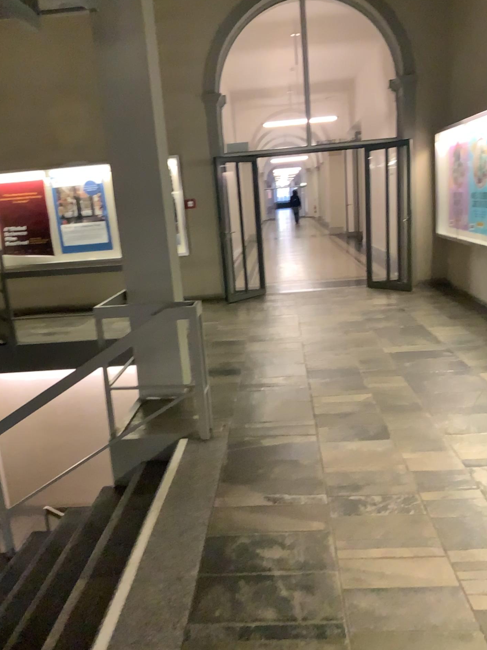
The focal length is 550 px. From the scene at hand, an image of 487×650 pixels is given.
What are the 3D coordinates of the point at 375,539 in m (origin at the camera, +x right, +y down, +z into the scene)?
(0.58, 0.94, 2.42)

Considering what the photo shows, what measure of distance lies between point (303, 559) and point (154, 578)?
0.63 meters

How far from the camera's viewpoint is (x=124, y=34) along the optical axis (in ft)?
12.5

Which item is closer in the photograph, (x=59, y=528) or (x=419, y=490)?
(x=419, y=490)

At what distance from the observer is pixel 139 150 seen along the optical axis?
3989mm

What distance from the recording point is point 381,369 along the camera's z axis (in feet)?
15.3

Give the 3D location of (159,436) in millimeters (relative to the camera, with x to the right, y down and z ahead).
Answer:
(-572, 761, 3766)

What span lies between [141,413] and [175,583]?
6.26 feet

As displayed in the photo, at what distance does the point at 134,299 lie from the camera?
13.8ft

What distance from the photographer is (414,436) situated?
3393 mm

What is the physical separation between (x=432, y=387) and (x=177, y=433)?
6.40ft

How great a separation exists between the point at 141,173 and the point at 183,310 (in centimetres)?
113

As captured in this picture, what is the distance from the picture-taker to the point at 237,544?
97.1 inches

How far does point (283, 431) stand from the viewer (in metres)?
3.63

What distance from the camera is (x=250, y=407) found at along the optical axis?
4067 mm

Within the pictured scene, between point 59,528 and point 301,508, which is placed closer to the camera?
point 301,508

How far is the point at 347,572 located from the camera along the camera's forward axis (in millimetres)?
2223

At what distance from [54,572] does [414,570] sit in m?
1.90

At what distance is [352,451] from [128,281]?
2099 millimetres

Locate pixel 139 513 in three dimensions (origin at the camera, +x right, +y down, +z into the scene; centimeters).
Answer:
(-58, 105, 307)
